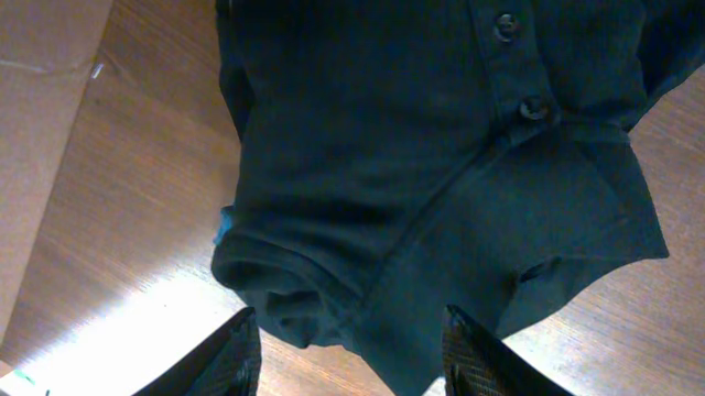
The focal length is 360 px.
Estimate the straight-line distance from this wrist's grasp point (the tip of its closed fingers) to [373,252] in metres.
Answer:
0.08

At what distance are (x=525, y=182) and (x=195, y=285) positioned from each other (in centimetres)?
34.3

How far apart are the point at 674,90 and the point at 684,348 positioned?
0.733 ft

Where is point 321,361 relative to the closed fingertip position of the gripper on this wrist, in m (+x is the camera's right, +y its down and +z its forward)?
(-0.033, 0.134, 0.271)

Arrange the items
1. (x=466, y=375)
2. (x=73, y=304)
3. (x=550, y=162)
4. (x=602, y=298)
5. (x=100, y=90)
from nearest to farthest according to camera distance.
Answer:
(x=466, y=375)
(x=550, y=162)
(x=602, y=298)
(x=100, y=90)
(x=73, y=304)

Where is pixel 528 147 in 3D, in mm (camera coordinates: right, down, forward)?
(79, -23, 162)

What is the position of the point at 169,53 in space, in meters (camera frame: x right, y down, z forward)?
(-0.181, -0.143, 0.348)

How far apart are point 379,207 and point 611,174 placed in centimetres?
11.4

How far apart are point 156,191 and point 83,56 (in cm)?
15.0

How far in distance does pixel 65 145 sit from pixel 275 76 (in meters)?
0.33

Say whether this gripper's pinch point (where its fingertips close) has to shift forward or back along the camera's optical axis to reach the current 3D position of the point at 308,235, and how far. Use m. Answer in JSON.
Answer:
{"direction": "forward", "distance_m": 0.085}

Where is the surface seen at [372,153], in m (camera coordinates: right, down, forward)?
(0.009, -0.022, 0.172)

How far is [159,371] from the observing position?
1.317 feet

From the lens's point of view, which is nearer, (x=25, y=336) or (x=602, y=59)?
(x=602, y=59)

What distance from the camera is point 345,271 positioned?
0.18m

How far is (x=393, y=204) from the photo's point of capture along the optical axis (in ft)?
0.57

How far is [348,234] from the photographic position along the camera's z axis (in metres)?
0.18

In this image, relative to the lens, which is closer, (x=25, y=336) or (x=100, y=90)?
(x=100, y=90)

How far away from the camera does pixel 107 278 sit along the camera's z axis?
15.54 inches

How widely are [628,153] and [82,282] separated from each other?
1.680 feet

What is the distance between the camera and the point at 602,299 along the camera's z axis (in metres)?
0.32

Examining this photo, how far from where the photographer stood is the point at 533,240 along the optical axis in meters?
0.17

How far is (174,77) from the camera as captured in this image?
1.151 ft

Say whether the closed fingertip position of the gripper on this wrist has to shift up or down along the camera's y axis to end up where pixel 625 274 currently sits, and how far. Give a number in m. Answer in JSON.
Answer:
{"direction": "down", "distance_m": 0.033}

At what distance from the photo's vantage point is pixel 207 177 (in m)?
0.36

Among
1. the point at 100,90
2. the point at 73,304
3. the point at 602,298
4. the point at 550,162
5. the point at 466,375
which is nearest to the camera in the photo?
the point at 466,375

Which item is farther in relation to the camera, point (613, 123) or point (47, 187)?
point (47, 187)
